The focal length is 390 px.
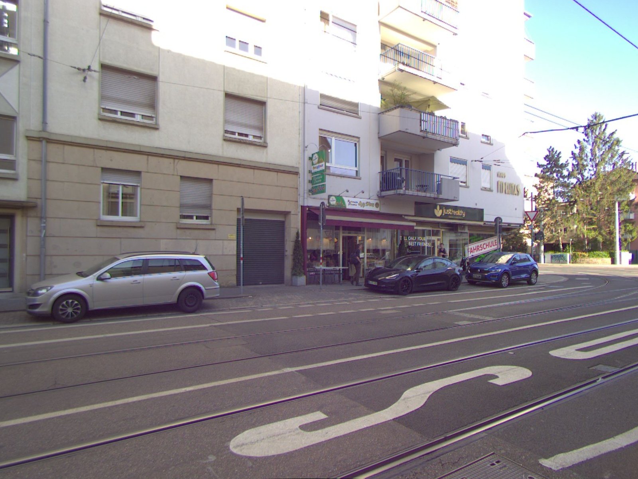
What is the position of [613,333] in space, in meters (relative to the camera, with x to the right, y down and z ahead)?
(5.22, 1.59, 7.00)

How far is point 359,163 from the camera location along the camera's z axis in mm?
18687

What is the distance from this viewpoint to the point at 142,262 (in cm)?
968

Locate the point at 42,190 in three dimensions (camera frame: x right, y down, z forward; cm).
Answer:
(-822, -140, 1163)

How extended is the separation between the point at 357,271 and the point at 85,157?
10813 mm

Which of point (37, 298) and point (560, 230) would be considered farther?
point (560, 230)

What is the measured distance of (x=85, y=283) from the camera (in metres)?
8.93

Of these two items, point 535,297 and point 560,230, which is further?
point 560,230

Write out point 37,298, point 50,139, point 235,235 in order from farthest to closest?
point 235,235
point 50,139
point 37,298

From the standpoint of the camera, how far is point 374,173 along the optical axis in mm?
19076

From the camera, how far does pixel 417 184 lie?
22.4m

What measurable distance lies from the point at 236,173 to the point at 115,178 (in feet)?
13.8

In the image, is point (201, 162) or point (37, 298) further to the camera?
point (201, 162)

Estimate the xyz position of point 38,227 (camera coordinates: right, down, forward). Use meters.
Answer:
(-8.32, -0.34, 11.56)

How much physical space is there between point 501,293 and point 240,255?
9005mm

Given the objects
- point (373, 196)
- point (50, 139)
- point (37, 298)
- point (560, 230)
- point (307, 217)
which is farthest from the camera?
point (560, 230)

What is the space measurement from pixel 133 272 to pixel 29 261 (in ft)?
14.6

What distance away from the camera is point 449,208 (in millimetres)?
22335

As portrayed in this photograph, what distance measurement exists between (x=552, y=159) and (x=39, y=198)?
2525 inches

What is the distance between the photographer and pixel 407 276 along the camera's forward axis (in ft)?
49.1

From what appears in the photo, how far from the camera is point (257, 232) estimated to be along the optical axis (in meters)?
16.0

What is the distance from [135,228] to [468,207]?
18.2 meters

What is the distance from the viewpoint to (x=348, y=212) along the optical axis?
1769 centimetres
